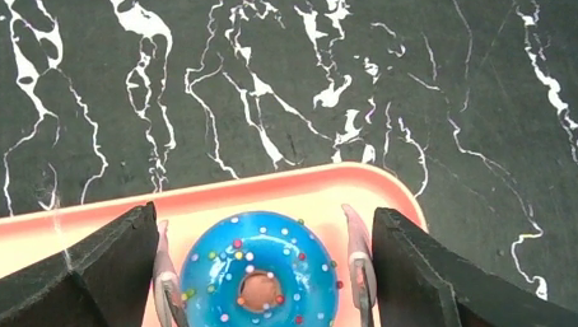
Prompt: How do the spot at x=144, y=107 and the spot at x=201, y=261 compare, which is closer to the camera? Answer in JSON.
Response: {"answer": "spot at x=201, y=261"}

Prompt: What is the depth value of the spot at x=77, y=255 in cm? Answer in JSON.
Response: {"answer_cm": 10.8}

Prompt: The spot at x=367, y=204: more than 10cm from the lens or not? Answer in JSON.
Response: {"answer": true}

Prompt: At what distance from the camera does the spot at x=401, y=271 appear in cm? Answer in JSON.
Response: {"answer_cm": 10.8}

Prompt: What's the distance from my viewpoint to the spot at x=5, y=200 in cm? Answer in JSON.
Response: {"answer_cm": 25.8}

